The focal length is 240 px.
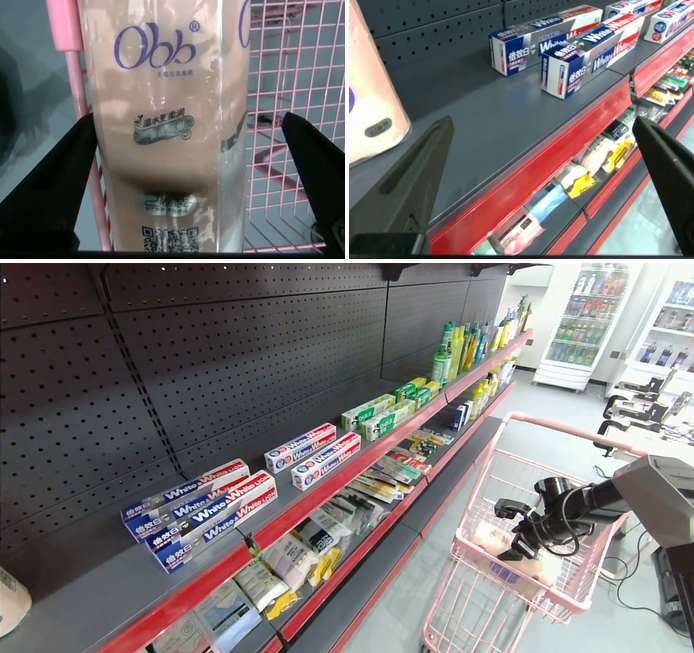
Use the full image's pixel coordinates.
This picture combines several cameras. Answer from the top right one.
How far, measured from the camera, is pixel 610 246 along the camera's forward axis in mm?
1035

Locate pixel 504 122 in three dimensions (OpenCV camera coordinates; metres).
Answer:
(-0.021, -0.010, 0.299)

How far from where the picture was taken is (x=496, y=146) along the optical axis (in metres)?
0.269

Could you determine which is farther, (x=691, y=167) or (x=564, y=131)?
(x=564, y=131)

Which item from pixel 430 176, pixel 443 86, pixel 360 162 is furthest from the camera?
pixel 443 86

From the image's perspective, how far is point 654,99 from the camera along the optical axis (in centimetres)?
95.6

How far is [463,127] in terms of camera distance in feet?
0.976

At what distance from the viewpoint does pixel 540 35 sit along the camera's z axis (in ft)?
1.234

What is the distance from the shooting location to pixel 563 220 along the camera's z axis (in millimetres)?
632

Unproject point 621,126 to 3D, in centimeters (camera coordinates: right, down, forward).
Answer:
(31.0, -1.0, 73.1)

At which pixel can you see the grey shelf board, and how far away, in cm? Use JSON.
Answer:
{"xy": [483, 136], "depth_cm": 28.2}

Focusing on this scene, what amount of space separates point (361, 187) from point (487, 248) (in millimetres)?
352

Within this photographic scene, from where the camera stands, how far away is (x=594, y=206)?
678 mm

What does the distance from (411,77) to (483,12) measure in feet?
0.699

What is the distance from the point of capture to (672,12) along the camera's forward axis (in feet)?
1.493

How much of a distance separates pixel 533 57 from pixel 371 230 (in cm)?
36.0

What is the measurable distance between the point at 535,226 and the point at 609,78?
15.67 inches

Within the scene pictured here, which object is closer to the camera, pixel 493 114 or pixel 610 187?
pixel 493 114
